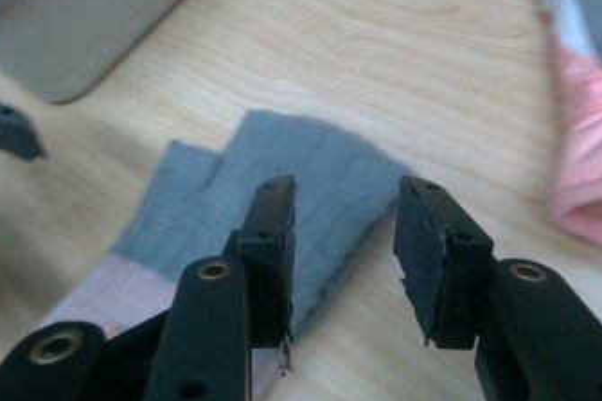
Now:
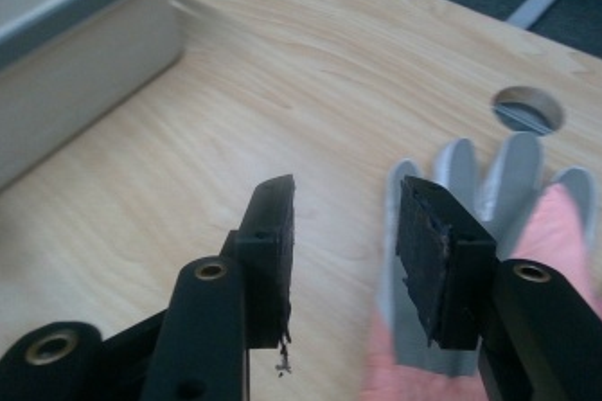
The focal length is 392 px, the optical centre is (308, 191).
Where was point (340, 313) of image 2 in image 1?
[513, 83]
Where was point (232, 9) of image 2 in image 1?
out of view
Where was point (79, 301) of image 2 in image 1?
[237, 117]
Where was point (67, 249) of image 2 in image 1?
[211, 80]
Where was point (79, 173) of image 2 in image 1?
[203, 21]
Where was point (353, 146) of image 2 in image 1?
out of view
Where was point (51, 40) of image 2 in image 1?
out of view
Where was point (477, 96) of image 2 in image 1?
out of view
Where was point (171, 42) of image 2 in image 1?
out of view
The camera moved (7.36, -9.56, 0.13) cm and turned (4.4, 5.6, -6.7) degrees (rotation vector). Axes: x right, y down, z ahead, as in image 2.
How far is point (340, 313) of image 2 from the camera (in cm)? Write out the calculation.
In image 1: (513, 83)
Lens distortion: small
Corrected for the turn = (513, 83) rotated by (-4.4, -5.6, 6.7) degrees = (472, 140)
Shift in y = 140 - 313 = -173 px
Pixels from centre = 140 - 191 = -51 px
Depth = (focal length * move down - pixels from centre * move ahead) / shift = (392 * (-9.56) - (-51) * 0.13) / (-173) = (-3747.52 - (-6.63)) / (-173) = -3740.89 / (-173) = 21.6 cm
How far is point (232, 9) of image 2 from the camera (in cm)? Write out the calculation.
In image 1: out of view, so can't triangulate
Estimated depth ~ 36.7 cm
